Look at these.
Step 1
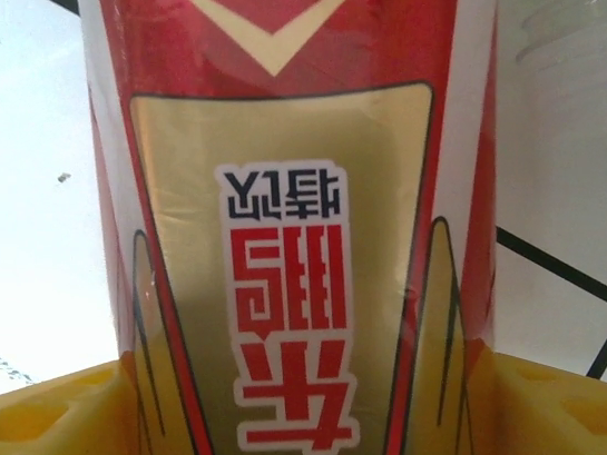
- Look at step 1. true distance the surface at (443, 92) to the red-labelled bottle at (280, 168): 0.027 m.
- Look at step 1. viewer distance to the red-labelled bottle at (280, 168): 0.061 m.
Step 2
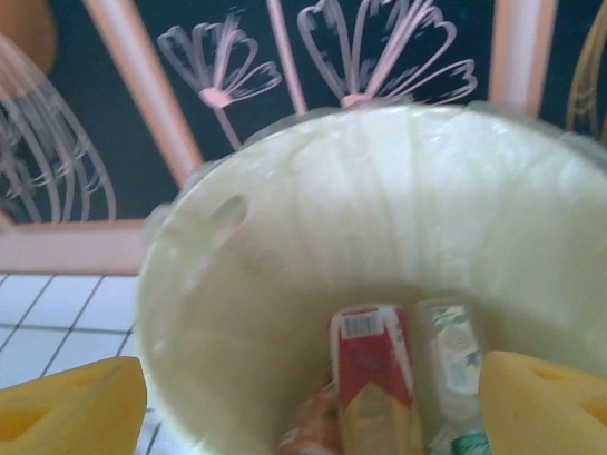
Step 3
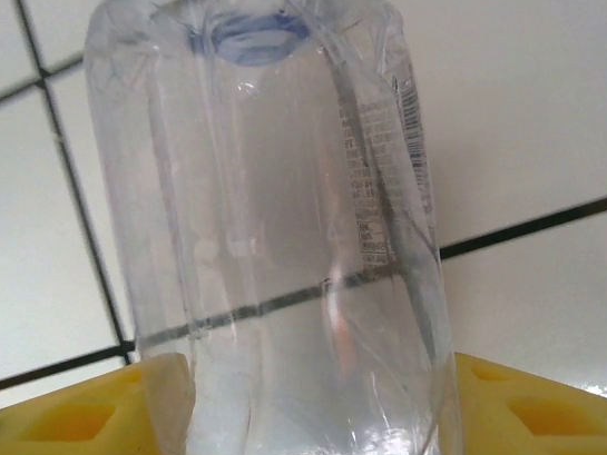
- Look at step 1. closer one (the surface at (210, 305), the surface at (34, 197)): The surface at (210, 305).
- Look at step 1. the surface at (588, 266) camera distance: 0.120 m.
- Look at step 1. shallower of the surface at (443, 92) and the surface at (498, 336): The surface at (443, 92).
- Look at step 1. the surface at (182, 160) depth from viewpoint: 0.062 m.
